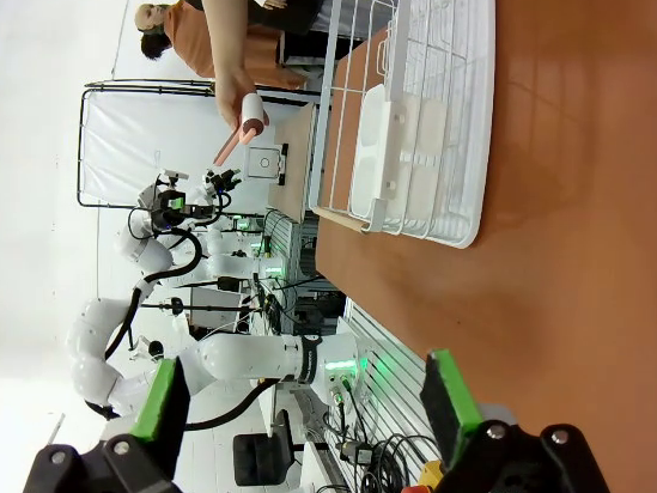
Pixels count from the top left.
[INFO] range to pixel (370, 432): 0.89 m
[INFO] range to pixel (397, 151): 0.48 m
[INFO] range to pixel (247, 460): 2.13 m
